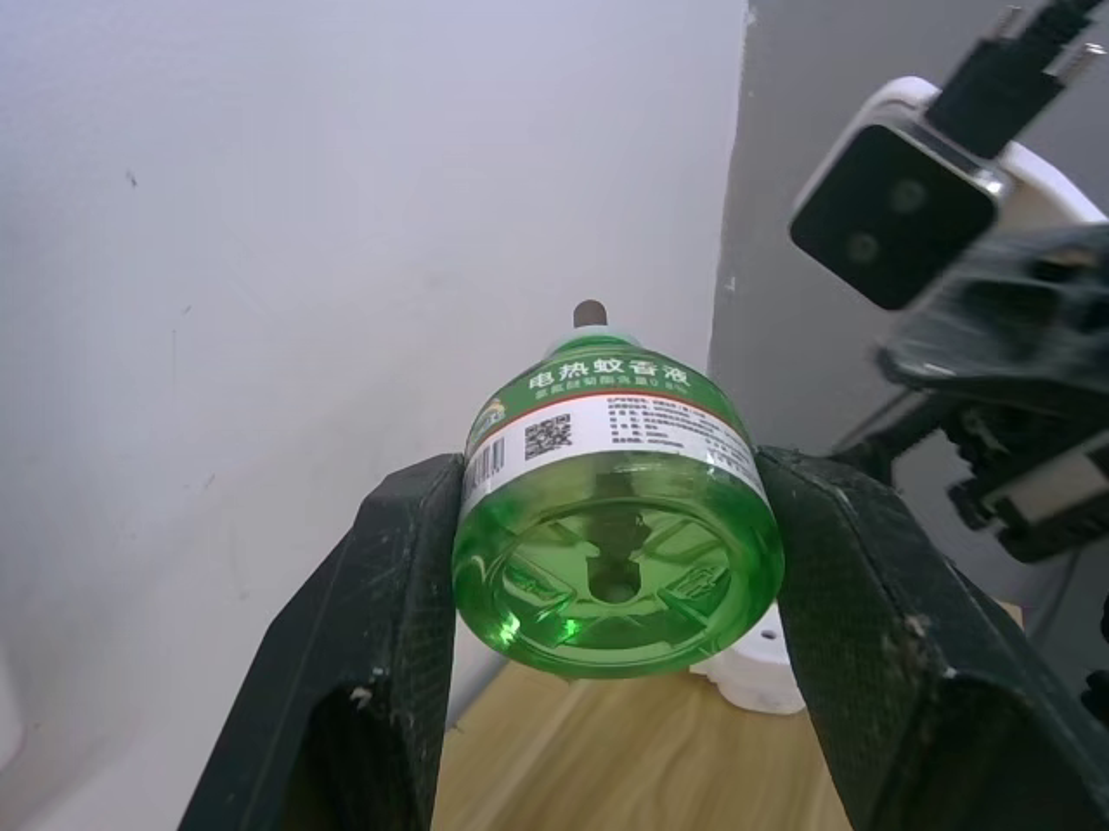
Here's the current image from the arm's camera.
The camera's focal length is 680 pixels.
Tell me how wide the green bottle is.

~0.047 m

